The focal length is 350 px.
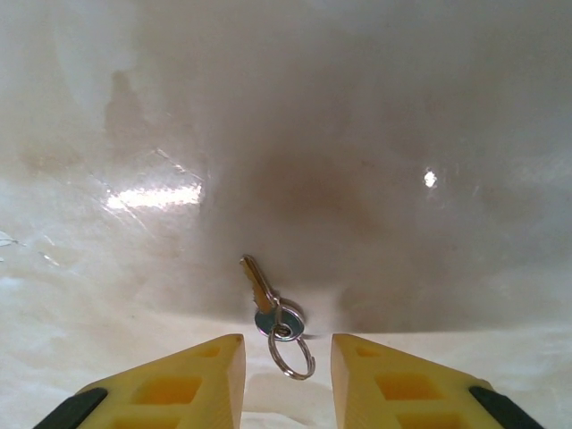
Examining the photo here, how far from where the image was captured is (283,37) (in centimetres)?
6.2

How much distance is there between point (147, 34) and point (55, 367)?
0.12 meters

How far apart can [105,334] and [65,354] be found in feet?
0.07

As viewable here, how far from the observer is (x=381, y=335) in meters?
0.10

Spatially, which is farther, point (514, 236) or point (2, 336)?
point (2, 336)

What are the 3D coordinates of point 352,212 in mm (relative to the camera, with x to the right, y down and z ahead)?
(15, -1, 78)

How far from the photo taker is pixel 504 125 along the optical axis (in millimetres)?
66

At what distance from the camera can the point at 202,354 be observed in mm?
78

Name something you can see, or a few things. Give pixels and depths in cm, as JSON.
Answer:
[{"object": "small key", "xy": [260, 286], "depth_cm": 9.0}]

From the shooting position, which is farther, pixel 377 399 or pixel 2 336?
pixel 2 336

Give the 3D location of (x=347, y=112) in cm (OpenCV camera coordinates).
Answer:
(1.2, -2.0, 6.8)

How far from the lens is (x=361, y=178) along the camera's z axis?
7.4cm

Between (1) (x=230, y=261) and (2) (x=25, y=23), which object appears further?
(1) (x=230, y=261)

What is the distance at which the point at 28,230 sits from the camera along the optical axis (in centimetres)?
8.9

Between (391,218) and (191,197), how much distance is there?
0.148ft

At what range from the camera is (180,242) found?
0.09 m

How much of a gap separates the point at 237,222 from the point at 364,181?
1.20 inches

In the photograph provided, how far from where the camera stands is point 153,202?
0.268ft
